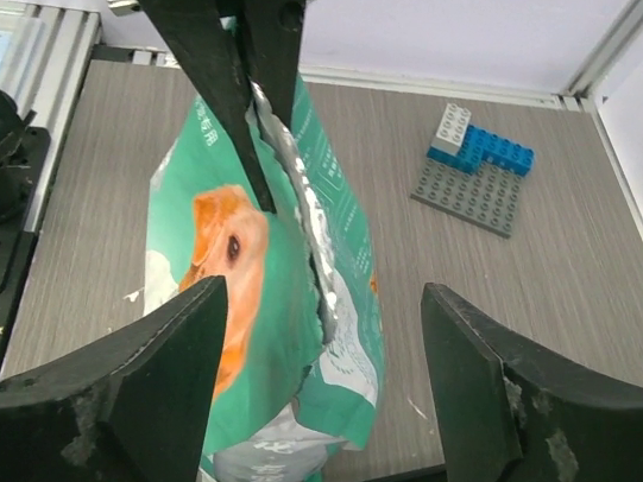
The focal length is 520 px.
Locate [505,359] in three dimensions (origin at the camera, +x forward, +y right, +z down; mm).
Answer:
(87, 31, 20)

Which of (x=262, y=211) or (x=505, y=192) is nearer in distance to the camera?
(x=262, y=211)

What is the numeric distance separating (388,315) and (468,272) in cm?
11.4

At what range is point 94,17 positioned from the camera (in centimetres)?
68.1

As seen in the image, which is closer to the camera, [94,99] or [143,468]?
[143,468]

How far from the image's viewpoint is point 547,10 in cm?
69.5

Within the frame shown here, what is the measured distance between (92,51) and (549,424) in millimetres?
731

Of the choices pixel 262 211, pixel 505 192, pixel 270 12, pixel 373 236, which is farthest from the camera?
pixel 505 192

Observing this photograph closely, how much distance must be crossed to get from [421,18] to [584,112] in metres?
0.285

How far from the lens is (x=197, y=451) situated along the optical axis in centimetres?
12.3

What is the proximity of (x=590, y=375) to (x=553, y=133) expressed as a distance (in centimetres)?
72.0

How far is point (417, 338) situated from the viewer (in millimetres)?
526

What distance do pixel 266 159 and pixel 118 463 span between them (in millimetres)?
123

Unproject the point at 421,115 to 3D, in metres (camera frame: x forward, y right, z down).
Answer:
(0.692, 0.136, -0.170)

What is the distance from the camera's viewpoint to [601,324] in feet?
1.873

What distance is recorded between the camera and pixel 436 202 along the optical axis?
61.1 centimetres

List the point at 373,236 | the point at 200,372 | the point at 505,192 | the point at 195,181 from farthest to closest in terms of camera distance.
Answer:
1. the point at 505,192
2. the point at 373,236
3. the point at 195,181
4. the point at 200,372

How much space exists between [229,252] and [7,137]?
0.317 meters

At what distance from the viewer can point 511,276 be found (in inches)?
23.00

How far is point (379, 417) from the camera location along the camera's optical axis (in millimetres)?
479

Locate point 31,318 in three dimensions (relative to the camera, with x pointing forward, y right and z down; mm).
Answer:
(474, -266, 71)

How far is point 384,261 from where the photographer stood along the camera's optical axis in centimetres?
56.7

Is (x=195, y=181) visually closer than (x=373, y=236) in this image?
Yes
